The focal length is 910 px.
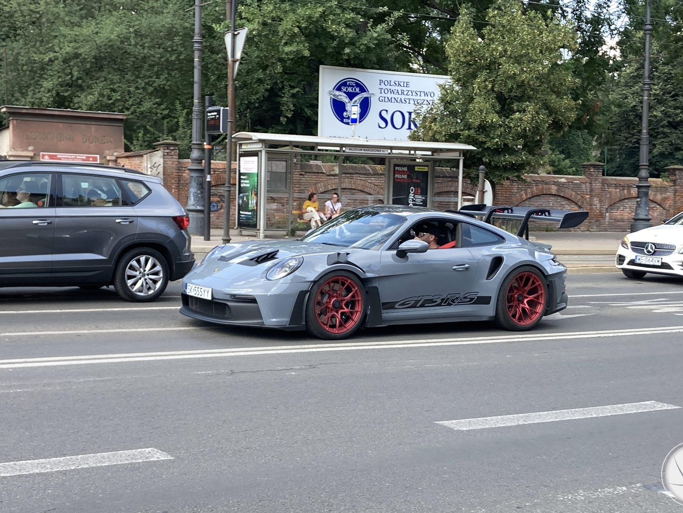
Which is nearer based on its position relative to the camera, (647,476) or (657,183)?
(647,476)

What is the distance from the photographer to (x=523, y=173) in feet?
90.2

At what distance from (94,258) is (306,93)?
28.1 m

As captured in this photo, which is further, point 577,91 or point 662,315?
point 577,91

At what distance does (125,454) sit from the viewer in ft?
16.9

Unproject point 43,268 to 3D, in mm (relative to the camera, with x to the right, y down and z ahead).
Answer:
(-3419, 141, 10598)

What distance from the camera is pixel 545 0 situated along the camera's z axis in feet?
122

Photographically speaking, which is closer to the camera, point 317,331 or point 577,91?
point 317,331

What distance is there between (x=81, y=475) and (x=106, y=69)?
31701 mm

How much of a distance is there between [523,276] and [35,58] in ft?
93.6

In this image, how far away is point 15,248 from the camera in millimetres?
10442

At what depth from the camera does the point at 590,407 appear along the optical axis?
680 centimetres

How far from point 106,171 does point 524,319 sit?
5.38 meters

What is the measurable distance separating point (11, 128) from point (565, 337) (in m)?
23.2

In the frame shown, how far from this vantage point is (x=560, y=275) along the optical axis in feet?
34.6

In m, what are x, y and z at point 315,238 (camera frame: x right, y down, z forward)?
(-0.29, -0.19, 9.98)

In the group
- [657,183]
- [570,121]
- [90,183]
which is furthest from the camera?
[657,183]

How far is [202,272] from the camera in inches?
367

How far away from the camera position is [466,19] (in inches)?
1085

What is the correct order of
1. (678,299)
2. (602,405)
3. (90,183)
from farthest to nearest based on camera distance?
(678,299)
(90,183)
(602,405)

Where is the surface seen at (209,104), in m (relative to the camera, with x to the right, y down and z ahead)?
(-3.06, -3.53, 21.27)

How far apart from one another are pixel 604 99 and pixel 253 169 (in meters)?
34.0

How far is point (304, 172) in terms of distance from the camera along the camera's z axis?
26833 mm
